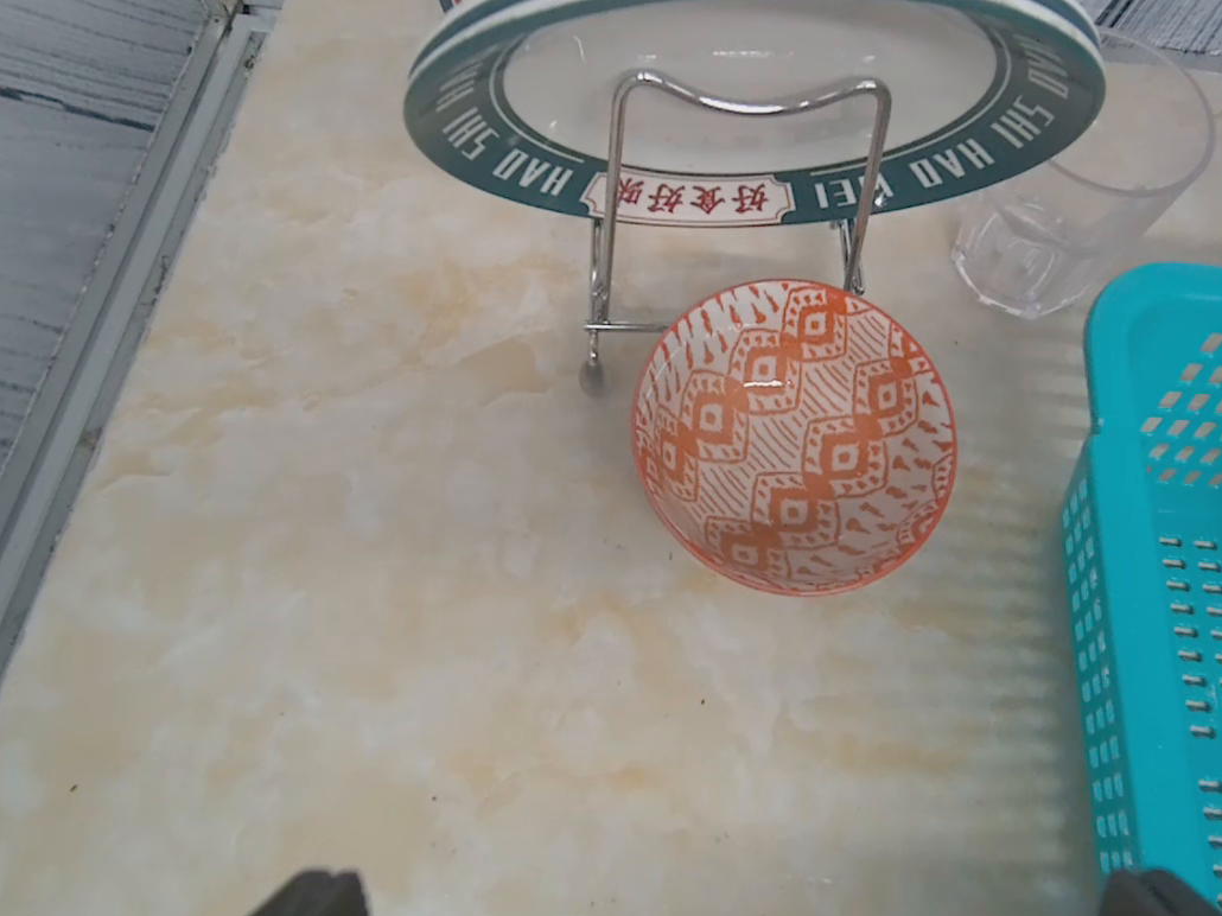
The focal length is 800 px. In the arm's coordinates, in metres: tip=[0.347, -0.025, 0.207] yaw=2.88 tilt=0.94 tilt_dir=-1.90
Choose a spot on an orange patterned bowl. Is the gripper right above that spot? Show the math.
Orange patterned bowl: pixel (796, 440)
Spot straight below the gripper: (660, 875)
Gap right in the picture: about 0.052 m
Gap up in the picture: about 0.149 m
Picture right, in the arm's axes = (cos(yaw), sin(yaw)) = (cos(2.88), sin(2.88)) = (-0.966, 0.259)
Picture up, in the arm's axes = (-sin(yaw), cos(yaw)) = (-0.259, -0.966)
Move = gap right * picture right + gap up * picture up = 0.052 * (-0.966, 0.259) + 0.149 * (-0.259, -0.966) = (-0.089, -0.130) m
New position = tip + move = (0.347, -0.025) + (-0.089, -0.130) = (0.258, -0.155) m
Length of the move = sqrt((-0.089)^2 + (-0.130)^2) = 0.158 m
Lined up (within 0.02 m)? 0.158 >= 0.02, so no
